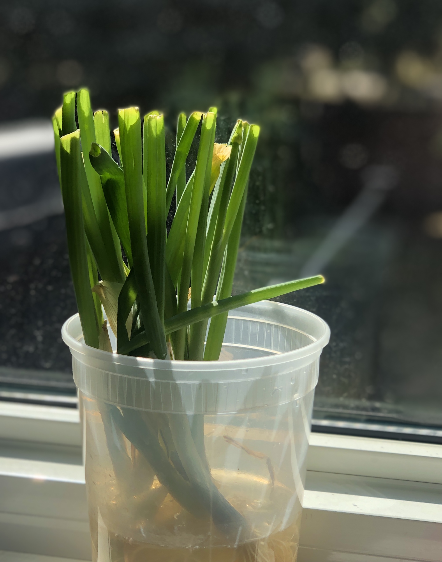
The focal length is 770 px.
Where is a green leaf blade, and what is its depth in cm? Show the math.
Pixel: (138, 225)
Edges: (125, 109), (157, 357)
Span in the image = √((157 − 125)² + (357 − 109)²) = 250 px
True span ≈ 10.5 cm
Depth = focal length × true span / span in the image = 770 × 10.5 / 250 = 32.3 cm
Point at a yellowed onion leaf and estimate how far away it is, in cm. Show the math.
Pixel: (218, 160)
Edges: (210, 192), (223, 144)
Span in the image = √((223 − 210)² + (192 − 144)²) = 50 px
True span ≈ 2.3 cm
Depth = focal length × true span / span in the image = 770 × 2.3 / 50 = 35.4 cm
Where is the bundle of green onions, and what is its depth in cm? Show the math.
Pixel: (157, 265)
Edges: (137, 109), (191, 511)
Span in the image = √((191 − 137)² + (511 − 109)²) = 406 px
True span ≈ 18.1 cm
Depth = focal length × true span / span in the image = 770 × 18.1 / 406 = 34.3 cm
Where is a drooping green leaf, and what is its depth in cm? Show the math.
Pixel: (225, 307)
Edges: (120, 351), (321, 275)
Span in the image = √((321 − 120)² + (351 − 275)²) = 215 px
True span ≈ 9.6 cm
Depth = focal length × true span / span in the image = 770 × 9.6 / 215 = 34.4 cm
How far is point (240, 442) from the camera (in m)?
0.339
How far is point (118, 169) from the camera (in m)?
0.324
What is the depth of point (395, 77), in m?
0.452
